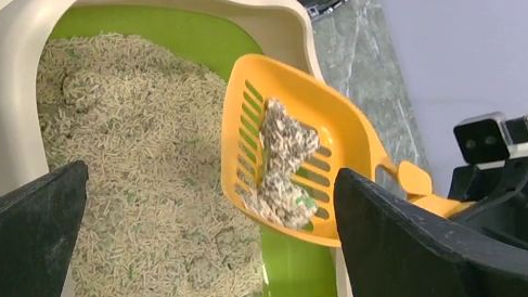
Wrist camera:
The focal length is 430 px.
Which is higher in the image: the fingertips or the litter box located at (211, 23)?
The litter box located at (211, 23)

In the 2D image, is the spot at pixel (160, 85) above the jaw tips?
Yes

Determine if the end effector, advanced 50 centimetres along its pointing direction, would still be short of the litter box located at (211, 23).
No

